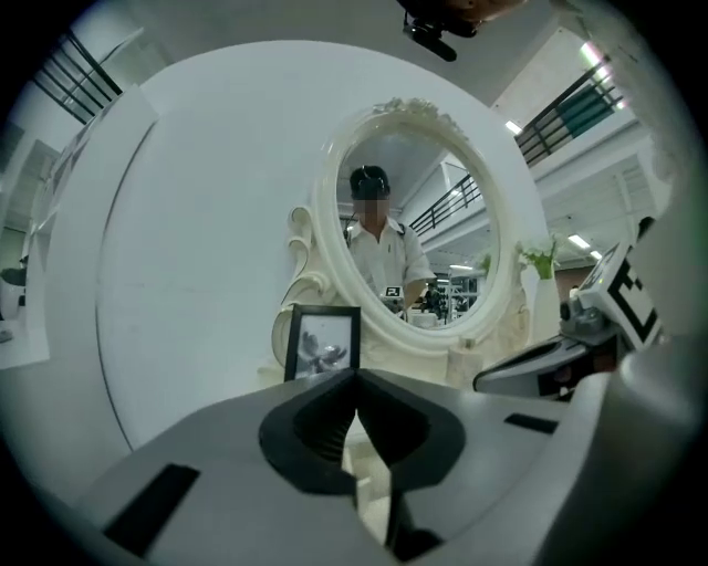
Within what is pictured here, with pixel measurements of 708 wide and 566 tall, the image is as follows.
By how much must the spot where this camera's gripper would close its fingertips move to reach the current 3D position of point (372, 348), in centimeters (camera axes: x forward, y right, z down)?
(19.1, 2.7, 6.8)

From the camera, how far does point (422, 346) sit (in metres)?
0.30

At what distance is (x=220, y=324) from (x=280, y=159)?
386 millimetres

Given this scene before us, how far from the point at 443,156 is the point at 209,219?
66.4 centimetres

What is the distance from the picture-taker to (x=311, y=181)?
12.20 inches

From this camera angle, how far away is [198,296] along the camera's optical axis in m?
0.29

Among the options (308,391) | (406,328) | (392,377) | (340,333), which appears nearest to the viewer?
(308,391)

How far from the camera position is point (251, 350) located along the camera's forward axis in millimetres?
284

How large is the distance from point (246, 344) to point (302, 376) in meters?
0.15

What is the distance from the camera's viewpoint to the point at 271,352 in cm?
28.3

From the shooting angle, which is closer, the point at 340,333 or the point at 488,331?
the point at 340,333

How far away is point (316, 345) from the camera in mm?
251

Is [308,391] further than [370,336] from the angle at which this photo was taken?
No

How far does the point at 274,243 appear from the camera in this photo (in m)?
0.30

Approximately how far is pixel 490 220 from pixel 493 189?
10.0 cm

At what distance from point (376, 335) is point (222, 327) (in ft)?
1.02

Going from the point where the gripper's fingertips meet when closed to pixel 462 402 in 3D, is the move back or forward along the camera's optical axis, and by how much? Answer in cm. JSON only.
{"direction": "back", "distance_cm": 5.8}

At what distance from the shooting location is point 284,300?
11.21 inches

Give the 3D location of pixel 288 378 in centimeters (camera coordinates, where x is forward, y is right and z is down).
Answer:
(22.5, -10.0, 14.3)

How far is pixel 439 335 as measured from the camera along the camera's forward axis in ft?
1.01

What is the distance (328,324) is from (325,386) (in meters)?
0.19

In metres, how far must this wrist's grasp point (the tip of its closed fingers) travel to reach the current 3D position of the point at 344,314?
0.16

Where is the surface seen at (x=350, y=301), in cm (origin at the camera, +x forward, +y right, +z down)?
(28.7, -0.7, 2.9)

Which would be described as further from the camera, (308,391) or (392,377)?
(392,377)

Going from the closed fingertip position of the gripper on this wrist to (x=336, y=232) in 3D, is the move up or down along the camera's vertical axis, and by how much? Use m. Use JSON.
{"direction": "up", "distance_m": 0.152}

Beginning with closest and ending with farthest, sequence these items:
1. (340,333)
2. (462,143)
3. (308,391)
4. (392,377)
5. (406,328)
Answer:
(308,391) < (392,377) < (340,333) < (406,328) < (462,143)

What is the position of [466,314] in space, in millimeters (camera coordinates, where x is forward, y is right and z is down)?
(361, 275, 74)
